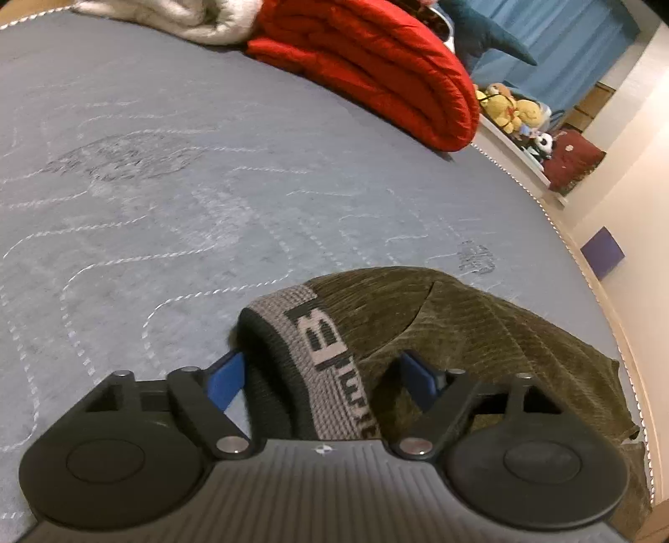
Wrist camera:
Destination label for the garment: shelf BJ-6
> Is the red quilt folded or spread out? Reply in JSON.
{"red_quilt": "folded"}
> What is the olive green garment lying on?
A grey quilted surface
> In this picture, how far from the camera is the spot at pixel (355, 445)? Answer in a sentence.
The spot at pixel (355, 445) is at a depth of 2.4 inches.
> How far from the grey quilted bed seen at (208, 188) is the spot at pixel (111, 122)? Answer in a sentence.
The straight-line distance between the spot at pixel (111, 122) and the grey quilted bed seen at (208, 188) is 5.5 inches.
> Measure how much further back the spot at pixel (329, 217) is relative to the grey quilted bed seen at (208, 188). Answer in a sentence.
In this image, the spot at pixel (329, 217) is behind the grey quilted bed seen at (208, 188) by roughly 2.4 inches.
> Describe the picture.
A gripper is at an olive garment with a lettered waistband on a grey quilted surface, with folded bedding and plush toys in the background.
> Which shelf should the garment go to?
The garment should go to shelf BJ-6.
